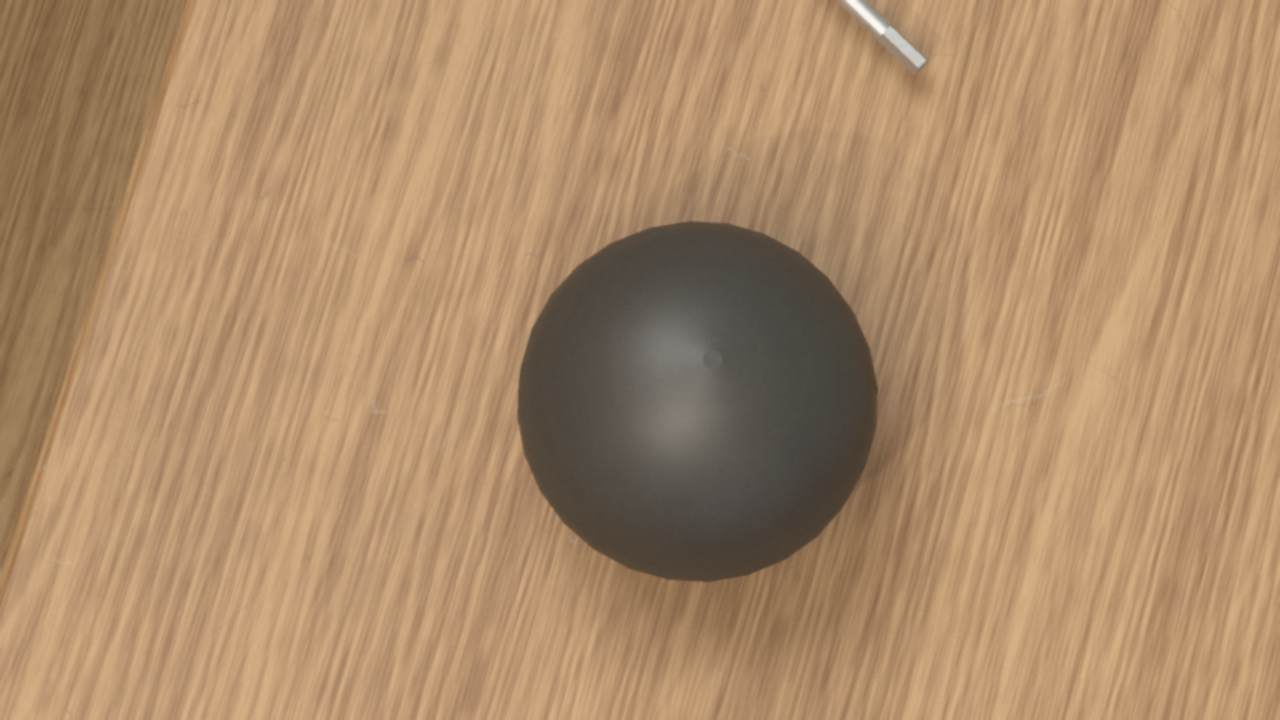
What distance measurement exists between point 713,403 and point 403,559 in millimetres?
87

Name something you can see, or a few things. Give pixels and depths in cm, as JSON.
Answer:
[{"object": "ball", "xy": [697, 401], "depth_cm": 74.7}]

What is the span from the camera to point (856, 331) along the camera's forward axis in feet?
2.528

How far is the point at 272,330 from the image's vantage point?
0.812 meters

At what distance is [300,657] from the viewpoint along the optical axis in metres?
0.798

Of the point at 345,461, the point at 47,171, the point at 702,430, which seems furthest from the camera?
the point at 47,171

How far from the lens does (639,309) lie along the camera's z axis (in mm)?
753

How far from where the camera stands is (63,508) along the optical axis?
31.55 inches

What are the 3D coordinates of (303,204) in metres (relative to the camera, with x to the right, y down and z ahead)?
(-0.065, -0.030, 0.818)

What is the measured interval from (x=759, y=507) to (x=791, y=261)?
0.046 m

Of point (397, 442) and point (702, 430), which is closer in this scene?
point (702, 430)

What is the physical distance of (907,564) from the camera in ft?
2.658

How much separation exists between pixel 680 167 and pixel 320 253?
7.2 centimetres

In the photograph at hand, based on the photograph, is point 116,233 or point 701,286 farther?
point 116,233

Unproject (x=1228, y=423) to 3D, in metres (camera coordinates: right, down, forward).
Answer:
(0.115, 0.012, 0.821)

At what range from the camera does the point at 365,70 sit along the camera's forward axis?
825 millimetres

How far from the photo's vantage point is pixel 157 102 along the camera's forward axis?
822 millimetres

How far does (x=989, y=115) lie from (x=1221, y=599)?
106 millimetres
